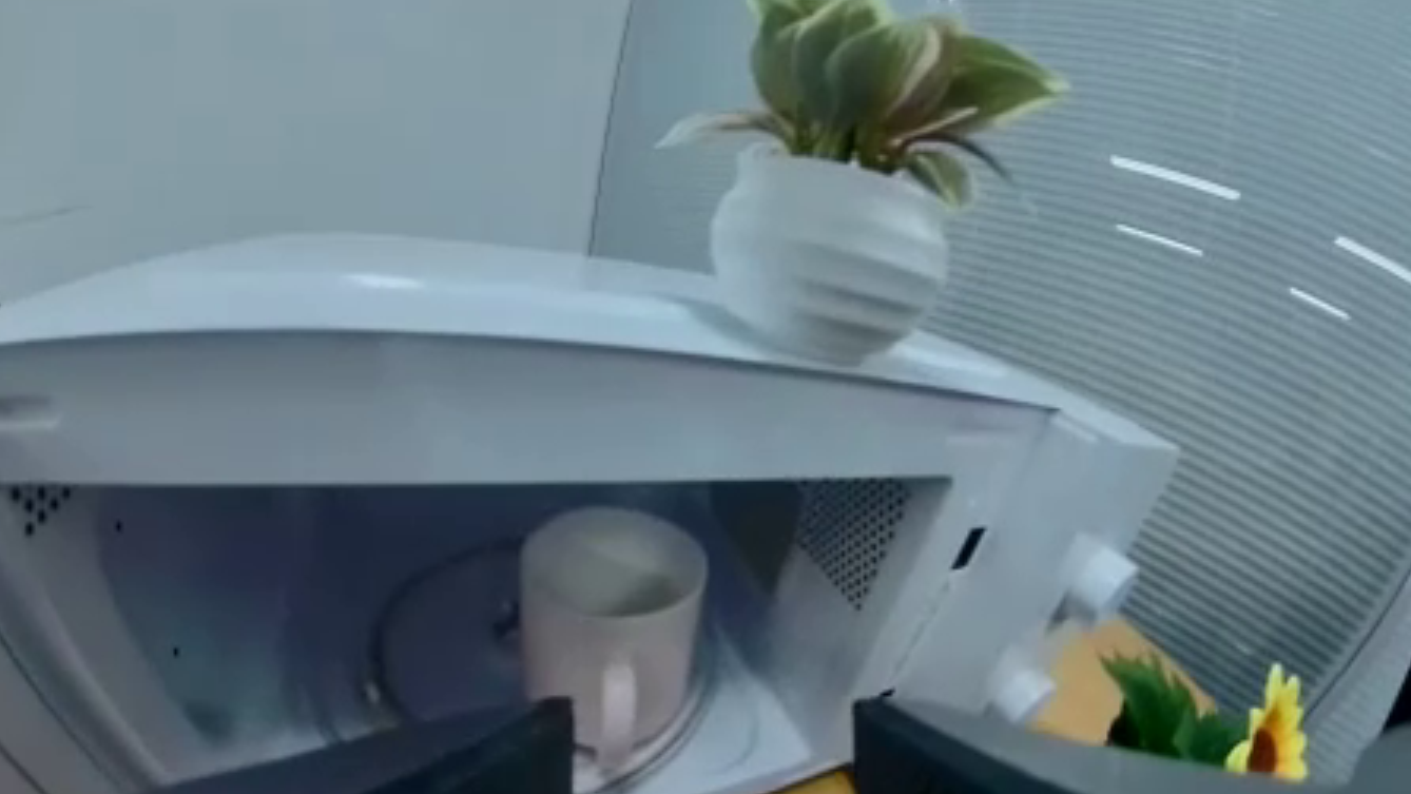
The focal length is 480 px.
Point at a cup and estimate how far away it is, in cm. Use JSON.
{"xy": [602, 650], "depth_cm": 16.9}
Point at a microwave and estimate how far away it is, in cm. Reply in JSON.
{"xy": [359, 453], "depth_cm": 7.6}
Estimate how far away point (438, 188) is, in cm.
125.3
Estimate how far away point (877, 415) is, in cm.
12.9
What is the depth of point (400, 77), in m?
1.03
